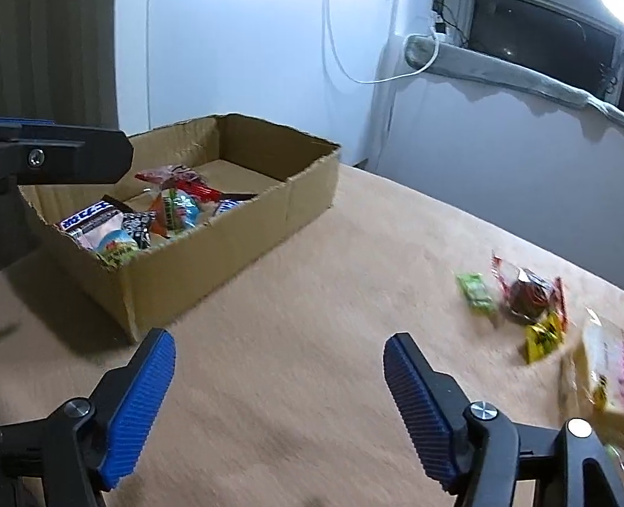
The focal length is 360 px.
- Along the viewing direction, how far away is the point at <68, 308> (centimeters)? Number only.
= 20.5
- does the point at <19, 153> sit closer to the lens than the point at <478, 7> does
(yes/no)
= yes
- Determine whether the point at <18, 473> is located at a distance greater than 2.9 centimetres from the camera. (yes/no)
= yes
